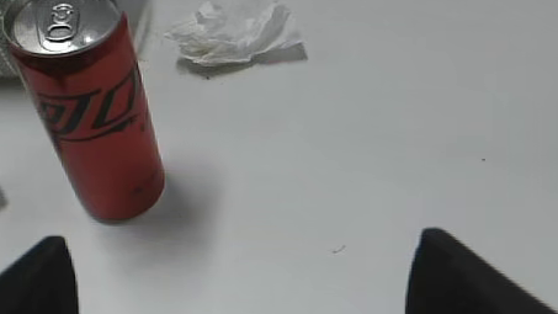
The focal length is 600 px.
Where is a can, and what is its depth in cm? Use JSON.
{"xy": [67, 25], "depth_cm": 28.1}
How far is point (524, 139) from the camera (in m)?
0.412
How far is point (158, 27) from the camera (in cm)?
49.6
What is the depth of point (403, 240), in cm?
36.9
